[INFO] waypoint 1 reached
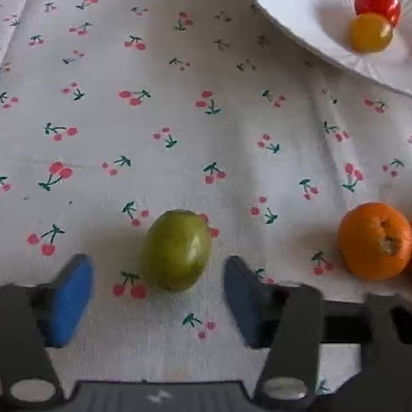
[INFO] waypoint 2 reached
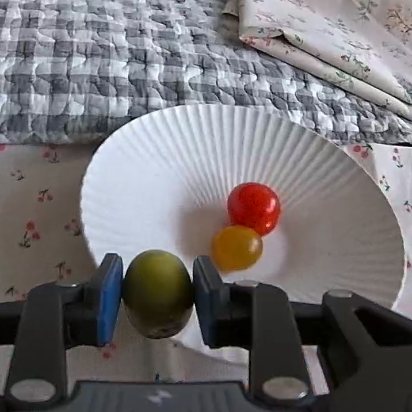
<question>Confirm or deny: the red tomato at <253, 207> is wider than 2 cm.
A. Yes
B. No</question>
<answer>A. Yes</answer>
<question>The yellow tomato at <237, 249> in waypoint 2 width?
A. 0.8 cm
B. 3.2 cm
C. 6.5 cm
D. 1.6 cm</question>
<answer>B. 3.2 cm</answer>
